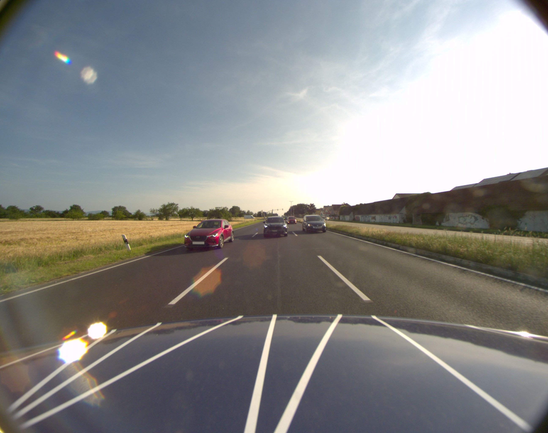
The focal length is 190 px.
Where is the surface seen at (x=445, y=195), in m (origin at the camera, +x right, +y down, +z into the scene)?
(31.66, -4.30, 35.81)

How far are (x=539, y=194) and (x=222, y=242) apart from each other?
35.0 meters

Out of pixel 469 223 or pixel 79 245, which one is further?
pixel 469 223

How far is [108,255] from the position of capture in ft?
31.9

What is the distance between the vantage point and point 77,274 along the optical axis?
5.95 m

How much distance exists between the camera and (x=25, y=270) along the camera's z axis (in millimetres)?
7155

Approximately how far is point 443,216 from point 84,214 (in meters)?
114

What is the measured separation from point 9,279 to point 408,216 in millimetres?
56446

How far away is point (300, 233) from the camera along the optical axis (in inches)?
719

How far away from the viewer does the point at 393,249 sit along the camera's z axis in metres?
8.75

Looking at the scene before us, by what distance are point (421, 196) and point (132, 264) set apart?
51599mm

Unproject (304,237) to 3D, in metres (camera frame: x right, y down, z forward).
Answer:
(2.24, 1.46, 14.64)

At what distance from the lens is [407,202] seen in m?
45.9

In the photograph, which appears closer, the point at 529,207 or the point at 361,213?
the point at 529,207

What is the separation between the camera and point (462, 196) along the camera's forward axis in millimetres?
31771

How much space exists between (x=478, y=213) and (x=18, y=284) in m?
42.3

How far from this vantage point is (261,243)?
1224cm

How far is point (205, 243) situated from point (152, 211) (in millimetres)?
75595

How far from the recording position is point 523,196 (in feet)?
76.2

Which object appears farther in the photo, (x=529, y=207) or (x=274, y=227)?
(x=529, y=207)

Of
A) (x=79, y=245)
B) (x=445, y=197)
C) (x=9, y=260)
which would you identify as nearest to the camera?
(x=9, y=260)

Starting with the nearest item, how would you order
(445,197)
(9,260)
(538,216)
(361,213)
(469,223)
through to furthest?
(9,260), (538,216), (469,223), (445,197), (361,213)

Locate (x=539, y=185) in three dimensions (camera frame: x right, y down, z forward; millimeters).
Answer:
(30949, -3885, 22563)
